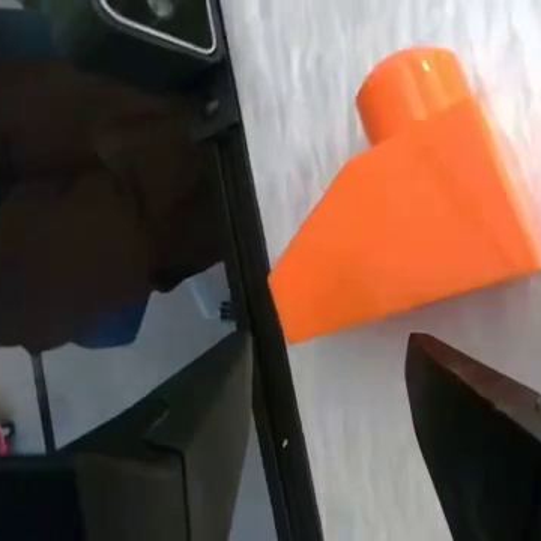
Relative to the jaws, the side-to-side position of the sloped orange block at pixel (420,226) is 1.8 cm right.
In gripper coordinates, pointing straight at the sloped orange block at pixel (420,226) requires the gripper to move up.
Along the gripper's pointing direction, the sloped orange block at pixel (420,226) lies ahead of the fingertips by 0.5 cm.
